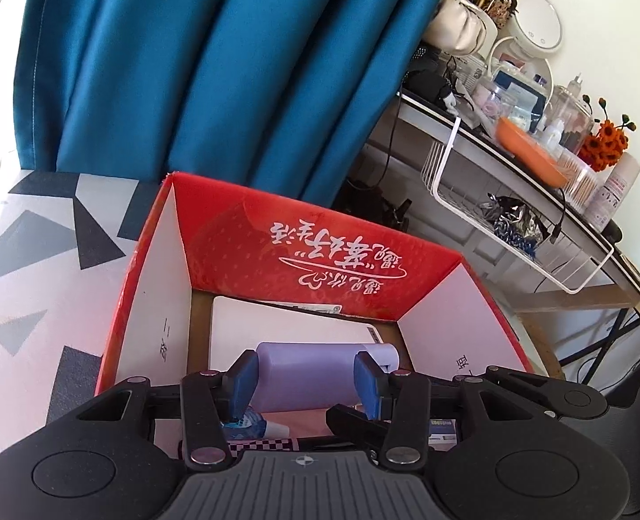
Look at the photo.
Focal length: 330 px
Depth reading at the teal curtain at (x=205, y=78)? Answer in a sentence.
Answer: The camera is 30.9 centimetres from the teal curtain at (x=205, y=78).
Is the gap between the camera and the red cardboard box at (x=312, y=242) smaller than 50 centimetres? (yes/no)
Answer: Yes
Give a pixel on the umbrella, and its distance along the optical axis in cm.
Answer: I'd need a view that shows the umbrella, and this one doesn't.
From where this photo was taken, how far away is the spot at pixel (x=100, y=63)? Answer in a sentence.
Answer: Its depth is about 24.1 centimetres.
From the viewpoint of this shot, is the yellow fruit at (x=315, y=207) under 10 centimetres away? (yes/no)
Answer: This photo doesn't show any yellow fruit.
what is distance of the spot at pixel (x=45, y=168) to the camera
Answer in a sentence.
Answer: It's about 34.4 centimetres away.
